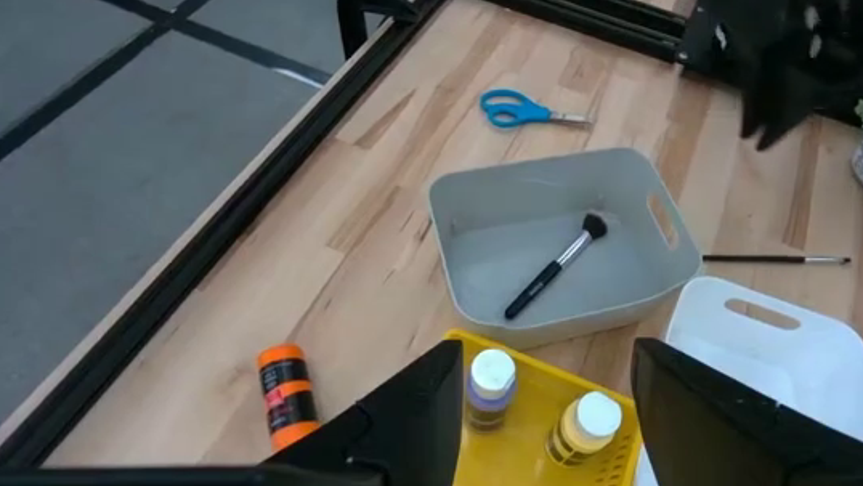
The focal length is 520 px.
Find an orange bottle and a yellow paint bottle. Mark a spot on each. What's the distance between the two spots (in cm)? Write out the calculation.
Orange bottle: at (292, 421), depth ≈ 36.0 cm
Yellow paint bottle: at (581, 435), depth ≈ 31.2 cm
Difference in the image plane ≈ 19.4 cm
Depth difference = 36.0 - 31.2 = 4.8 cm
Straight-line distance = √(difference in the image plane² + depth difference²) = √(19.4² + 4.8²) = 20.0 cm
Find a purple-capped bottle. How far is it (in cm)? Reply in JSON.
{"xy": [493, 368], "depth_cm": 31.9}
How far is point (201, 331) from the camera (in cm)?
42.1
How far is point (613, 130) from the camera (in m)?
0.58
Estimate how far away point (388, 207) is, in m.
0.50
